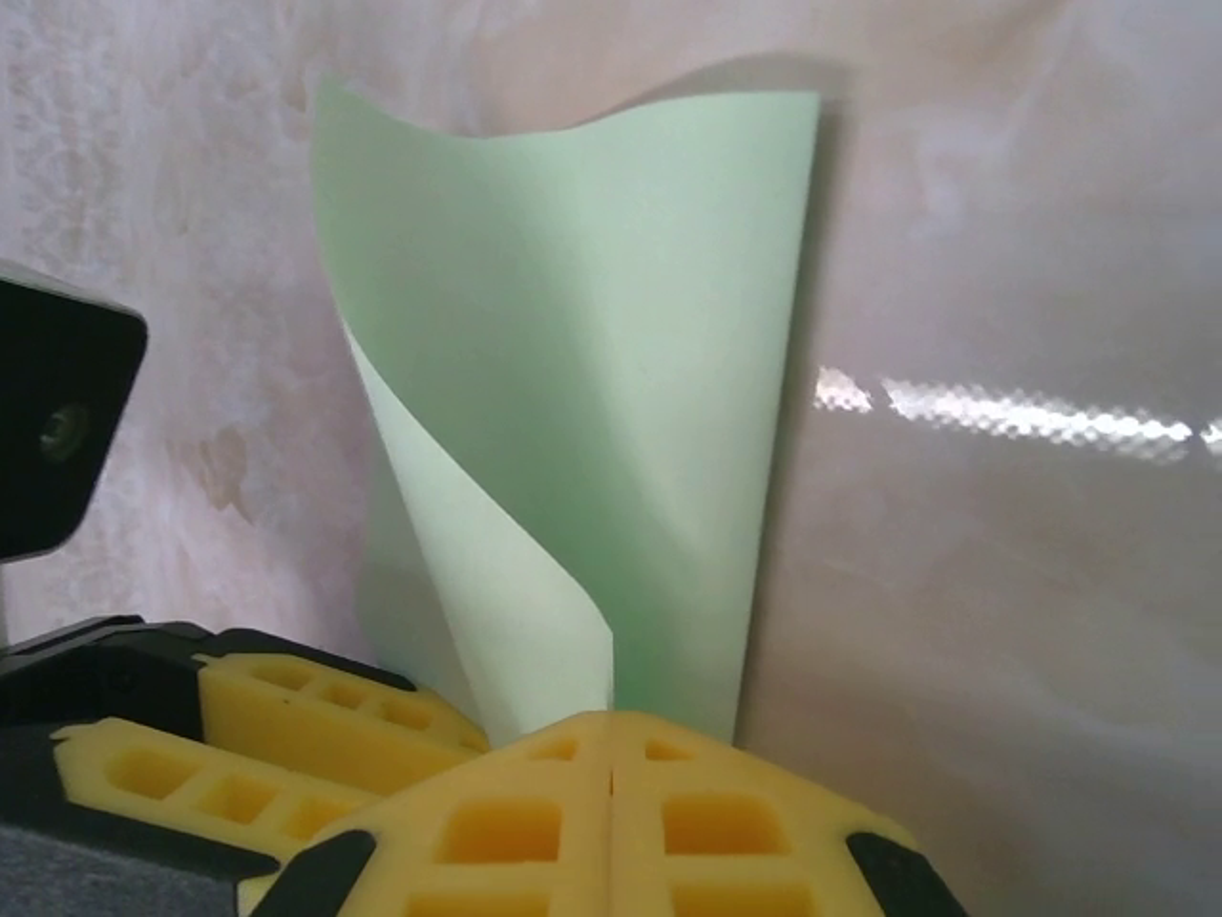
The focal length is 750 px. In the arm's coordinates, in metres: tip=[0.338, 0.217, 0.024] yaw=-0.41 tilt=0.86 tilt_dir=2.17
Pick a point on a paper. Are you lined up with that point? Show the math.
Paper: pixel (566, 300)
Going straight down, the gripper lands at: (664, 730)
Gap right in the image ~ -0.014 m
Gap up in the image ~ 0.058 m
Image right, in the arm's axes = (cos(yaw), sin(yaw)) = (cos(-0.41), sin(-0.41)) = (0.917, -0.399)
Image up, in the arm's axes = (-sin(yaw), cos(yaw)) = (0.399, 0.917)
Move = gap right * image right + gap up * image up = -0.014 * (0.917, -0.399) + 0.058 * (0.399, 0.917) = (0.010, 0.059) m
Goal = tip + move = (0.338, 0.217) + (0.010, 0.059) = (0.348, 0.276) m
Length of the move = sqrt(0.010**2 + 0.059**2) = 0.060 m
Lined up (within 0.02 m)? 0.060 >= 0.02, so no
